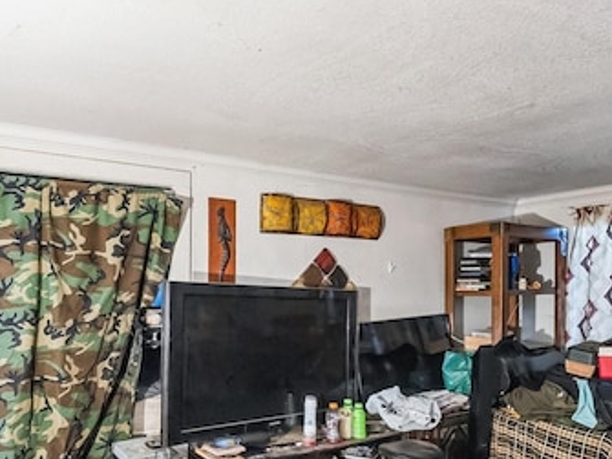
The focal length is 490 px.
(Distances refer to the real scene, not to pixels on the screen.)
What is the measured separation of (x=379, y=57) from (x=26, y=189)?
5.42ft

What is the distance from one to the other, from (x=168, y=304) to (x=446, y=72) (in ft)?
4.83

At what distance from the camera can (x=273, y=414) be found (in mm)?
2591

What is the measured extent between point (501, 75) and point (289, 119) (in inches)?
32.9

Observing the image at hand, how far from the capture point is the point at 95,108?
80.3 inches

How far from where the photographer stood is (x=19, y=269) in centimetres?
212

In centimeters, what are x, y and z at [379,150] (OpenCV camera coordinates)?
(37, -41, 289)

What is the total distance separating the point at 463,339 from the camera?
411 centimetres

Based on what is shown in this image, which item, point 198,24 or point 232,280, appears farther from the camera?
point 232,280

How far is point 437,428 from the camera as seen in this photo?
3007 mm

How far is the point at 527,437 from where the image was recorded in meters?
2.87

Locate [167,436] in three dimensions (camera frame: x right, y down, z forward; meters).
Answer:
(-0.66, 0.99, 2.19)

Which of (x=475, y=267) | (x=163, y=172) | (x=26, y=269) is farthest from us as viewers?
(x=475, y=267)

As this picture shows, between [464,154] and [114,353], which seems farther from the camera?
[464,154]

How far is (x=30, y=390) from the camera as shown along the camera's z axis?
6.85 feet

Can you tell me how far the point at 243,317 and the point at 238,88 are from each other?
1.18 metres

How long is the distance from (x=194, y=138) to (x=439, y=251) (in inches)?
92.3

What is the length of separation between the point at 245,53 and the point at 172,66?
264 mm

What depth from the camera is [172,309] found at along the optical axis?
226 cm

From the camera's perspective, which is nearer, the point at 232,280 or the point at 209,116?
the point at 209,116

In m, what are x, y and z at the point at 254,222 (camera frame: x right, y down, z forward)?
(-0.34, -0.03, 3.05)

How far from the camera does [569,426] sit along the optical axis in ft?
9.04

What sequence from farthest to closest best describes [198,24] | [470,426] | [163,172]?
[470,426]
[163,172]
[198,24]
